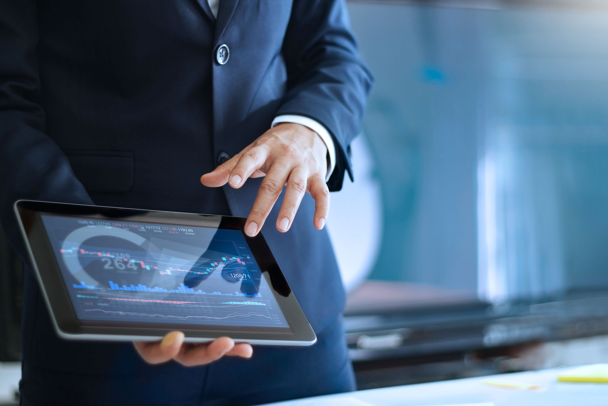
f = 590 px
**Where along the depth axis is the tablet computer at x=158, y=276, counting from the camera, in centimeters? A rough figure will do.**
About 55 centimeters

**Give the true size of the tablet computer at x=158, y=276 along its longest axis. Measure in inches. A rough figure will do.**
About 10 inches

